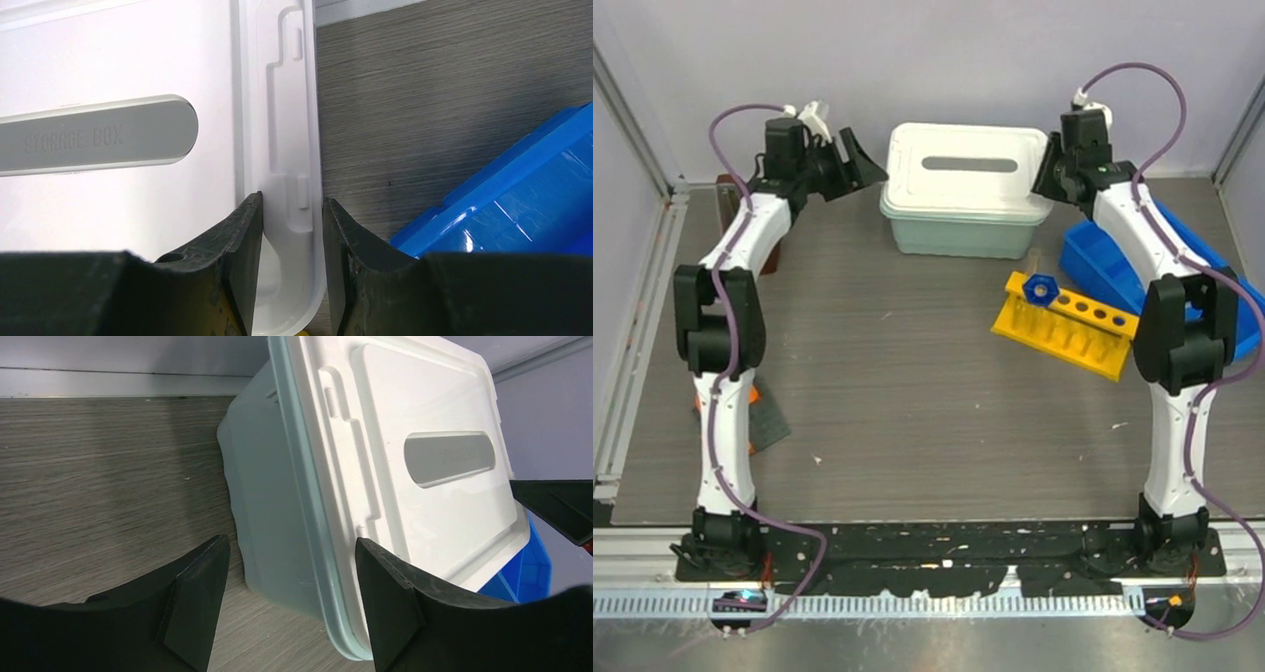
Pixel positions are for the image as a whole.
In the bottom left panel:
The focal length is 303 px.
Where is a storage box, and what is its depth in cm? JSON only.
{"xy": [270, 510], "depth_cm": 21.2}
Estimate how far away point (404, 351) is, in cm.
21.7
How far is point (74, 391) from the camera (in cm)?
21.9
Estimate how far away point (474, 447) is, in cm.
26.6
